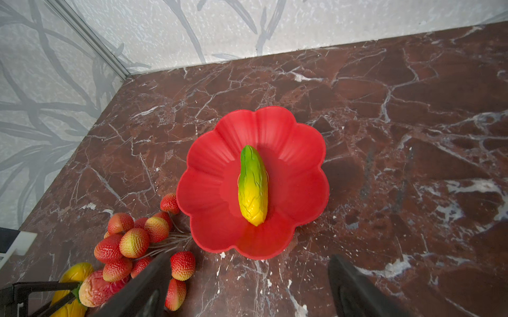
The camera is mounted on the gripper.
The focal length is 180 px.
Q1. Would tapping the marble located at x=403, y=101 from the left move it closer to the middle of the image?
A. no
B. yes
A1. A. no

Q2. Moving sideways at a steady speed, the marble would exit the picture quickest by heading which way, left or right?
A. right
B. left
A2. A. right

